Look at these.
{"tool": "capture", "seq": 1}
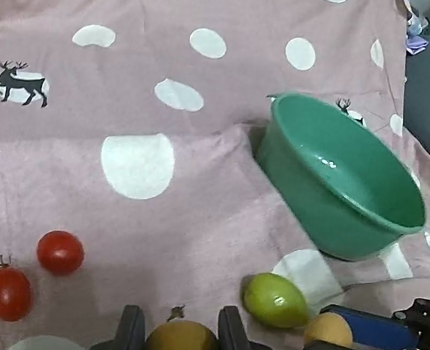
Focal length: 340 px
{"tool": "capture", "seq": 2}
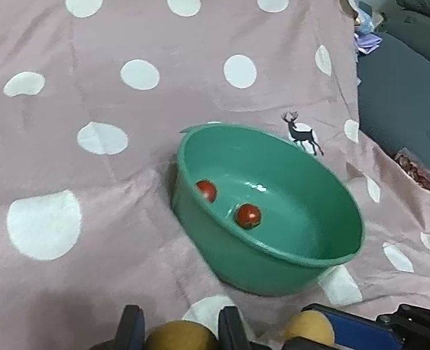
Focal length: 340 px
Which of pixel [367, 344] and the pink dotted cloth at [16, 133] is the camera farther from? The pink dotted cloth at [16, 133] is more distant.
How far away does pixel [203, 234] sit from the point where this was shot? Around 284 mm.
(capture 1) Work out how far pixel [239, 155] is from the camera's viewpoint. Around 333 mm.
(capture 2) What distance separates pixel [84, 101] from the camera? Roughly 475 mm.
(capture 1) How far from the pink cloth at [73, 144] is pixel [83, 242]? About 82 mm apart.
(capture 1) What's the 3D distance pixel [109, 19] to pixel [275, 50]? About 318 mm.
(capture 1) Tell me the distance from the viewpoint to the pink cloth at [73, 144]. 256 mm, roughly.
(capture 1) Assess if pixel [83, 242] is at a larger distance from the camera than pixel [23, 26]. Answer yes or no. no
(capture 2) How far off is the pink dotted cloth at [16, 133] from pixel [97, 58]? Roughly 231 mm in a straight line.
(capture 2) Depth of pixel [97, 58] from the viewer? It's about 546 mm away.
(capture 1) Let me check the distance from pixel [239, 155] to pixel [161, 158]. 79 mm
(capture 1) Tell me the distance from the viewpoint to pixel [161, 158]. It's about 298 mm away.
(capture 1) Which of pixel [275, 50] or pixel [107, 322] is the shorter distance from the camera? Pixel [107, 322] sits closer.
